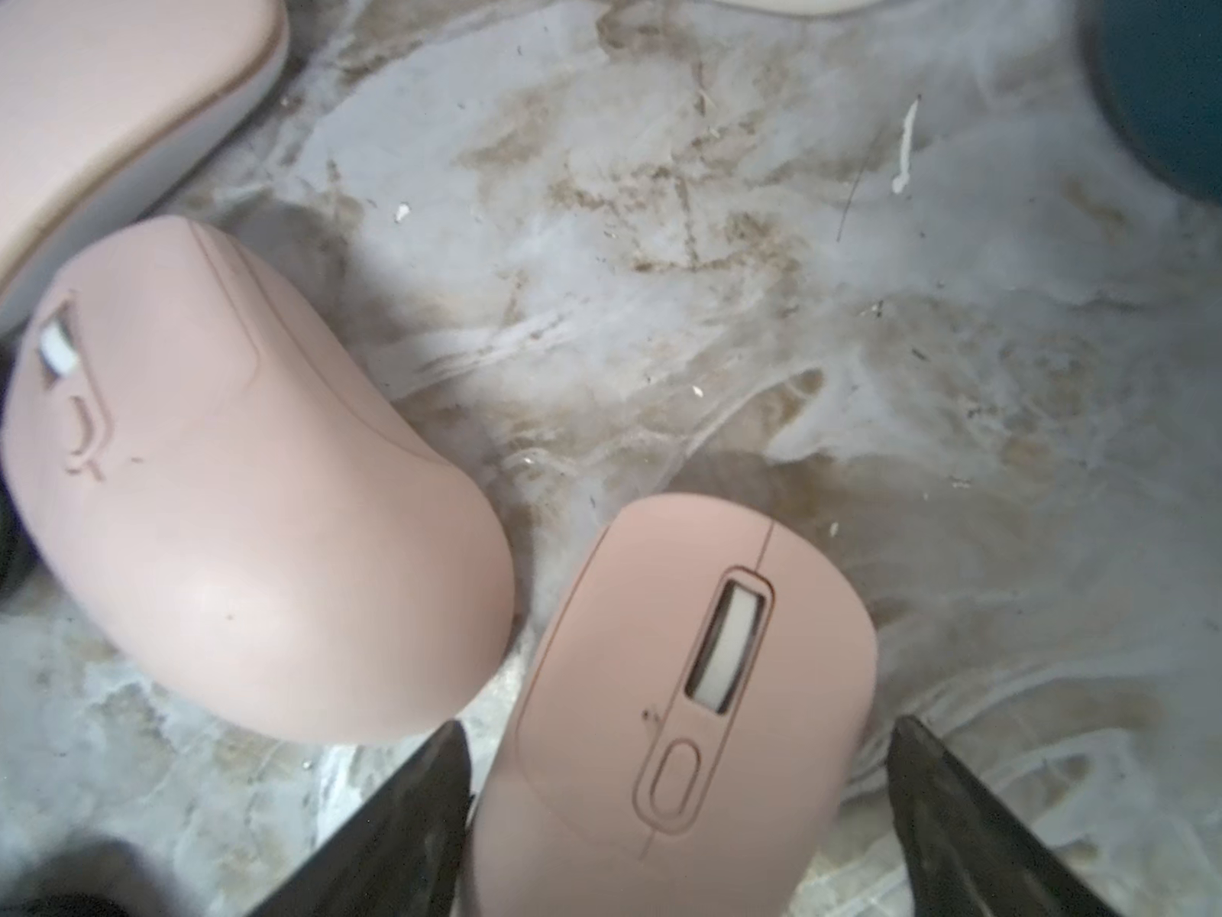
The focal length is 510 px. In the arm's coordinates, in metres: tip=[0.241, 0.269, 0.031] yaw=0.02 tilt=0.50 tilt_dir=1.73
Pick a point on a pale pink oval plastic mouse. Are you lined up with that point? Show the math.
Pale pink oval plastic mouse: pixel (670, 769)
Spot straight below the gripper: (686, 749)
Error right in the picture: about -0.001 m
Error up in the picture: about 0.005 m (measured parallel to the ground, though from here the point appears below the landing spot)
Picture right, in the arm's axes = (cos(yaw), sin(yaw)) = (cos(0.02), sin(0.02)) = (1.000, 0.020)
Picture up, in the arm's axes = (-sin(yaw), cos(yaw)) = (-0.020, 1.000)
Move = error right * picture right + error up * picture up = -0.001 * (1.000, 0.020) + 0.005 * (-0.020, 1.000) = (-0.001, 0.005) m
New position = tip + move = (0.241, 0.269) + (-0.001, 0.005) = (0.240, 0.274) m
Distance to move = sqrt((-0.001)^2 + 0.005^2) = 0.005 m
Lined up (within 0.02 m)? 0.005 < 0.02, so yes
